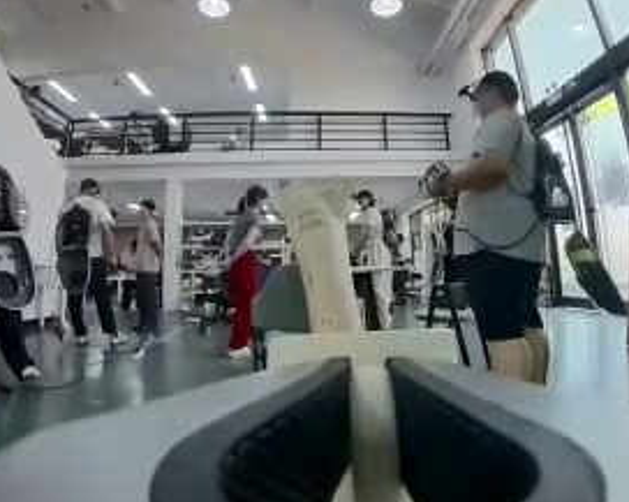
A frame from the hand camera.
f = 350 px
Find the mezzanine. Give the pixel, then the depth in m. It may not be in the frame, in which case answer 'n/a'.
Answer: (250, 133), 6.70 metres
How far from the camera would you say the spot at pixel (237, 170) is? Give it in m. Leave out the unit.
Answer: 6.35
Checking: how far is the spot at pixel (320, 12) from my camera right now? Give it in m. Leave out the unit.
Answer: 6.44
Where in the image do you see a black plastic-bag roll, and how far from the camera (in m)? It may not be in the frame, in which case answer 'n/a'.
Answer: n/a
